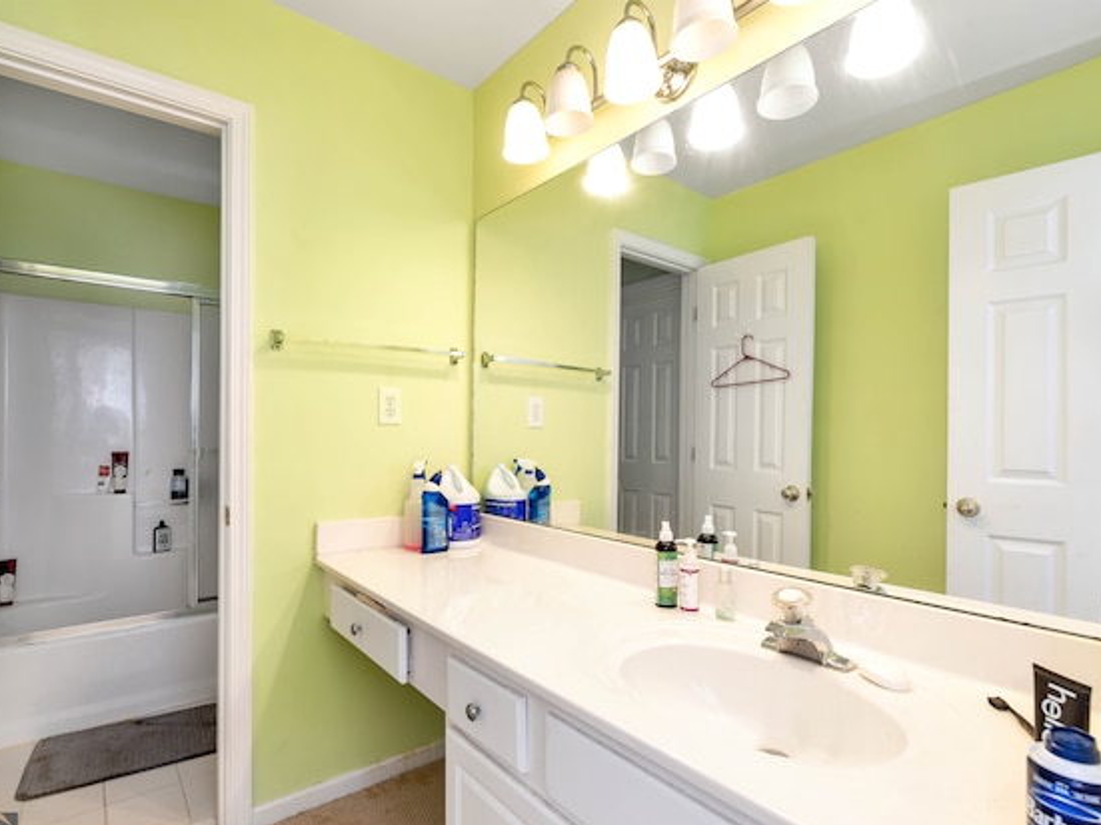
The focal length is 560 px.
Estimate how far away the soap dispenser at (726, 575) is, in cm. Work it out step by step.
Opposite edges: (729, 530), (724, 620)
True size ≈ 18.1 cm
Size in the image = √((729 − 724)² + (620 − 530)²) = 90 px
Depth = focal length × true size ÷ size in the image = 560 × 18.1 ÷ 90 = 112.6 cm
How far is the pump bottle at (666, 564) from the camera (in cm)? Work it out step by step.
Opposite edges: (666, 520), (666, 608)
True size ≈ 18.7 cm
Size in the image = 608 − 520 = 88 px
Depth = focal length × true size ÷ size in the image = 560 × 18.7 ÷ 88 = 119.0 cm
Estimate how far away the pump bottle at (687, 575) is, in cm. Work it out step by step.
Opposite edges: (689, 539), (687, 612)
True size ≈ 14.9 cm
Size in the image = √((689 − 687)² + (612 − 539)²) = 73 px
Depth = focal length × true size ÷ size in the image = 560 × 14.9 ÷ 73 = 114.3 cm
